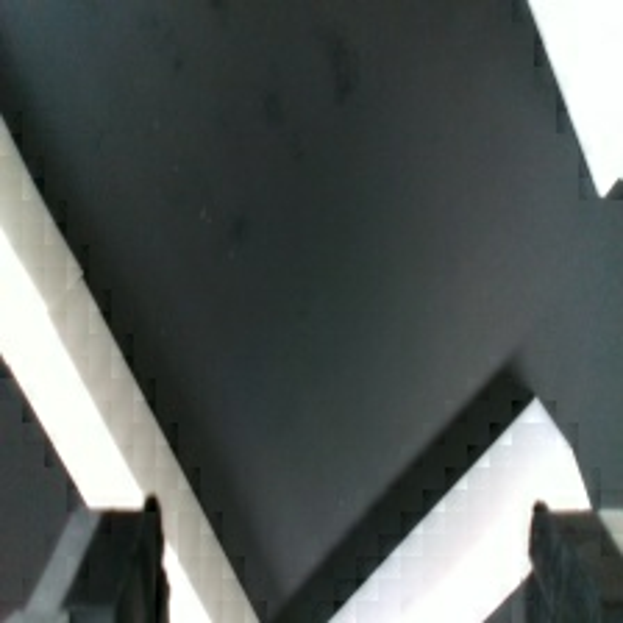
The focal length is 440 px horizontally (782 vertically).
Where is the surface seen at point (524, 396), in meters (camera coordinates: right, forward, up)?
(0.101, 0.214, -0.024)

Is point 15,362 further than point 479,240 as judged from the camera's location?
No

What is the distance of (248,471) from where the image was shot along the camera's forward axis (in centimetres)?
21.4

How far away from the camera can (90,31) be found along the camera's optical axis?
7.05 inches

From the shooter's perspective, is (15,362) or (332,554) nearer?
(15,362)

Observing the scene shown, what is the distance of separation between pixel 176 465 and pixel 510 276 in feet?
0.540

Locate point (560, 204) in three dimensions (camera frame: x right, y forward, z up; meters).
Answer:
(0.110, 0.199, 0.026)

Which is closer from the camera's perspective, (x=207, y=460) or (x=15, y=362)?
(x=15, y=362)

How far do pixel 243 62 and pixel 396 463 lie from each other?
0.417ft

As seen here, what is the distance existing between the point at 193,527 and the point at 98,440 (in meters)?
0.050

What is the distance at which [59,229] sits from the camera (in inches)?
7.54

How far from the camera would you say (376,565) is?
0.744 feet

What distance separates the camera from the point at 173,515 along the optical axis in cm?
19.6

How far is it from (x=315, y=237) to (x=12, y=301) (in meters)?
0.119

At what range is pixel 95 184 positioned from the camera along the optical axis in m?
0.189

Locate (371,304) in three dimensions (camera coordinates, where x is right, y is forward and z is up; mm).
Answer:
(26, 203, 1)

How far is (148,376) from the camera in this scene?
0.204 m

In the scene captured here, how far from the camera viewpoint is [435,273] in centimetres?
20.2

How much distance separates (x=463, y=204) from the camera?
19.7cm

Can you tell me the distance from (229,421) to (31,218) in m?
0.095

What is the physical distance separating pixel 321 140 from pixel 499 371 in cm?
10.5
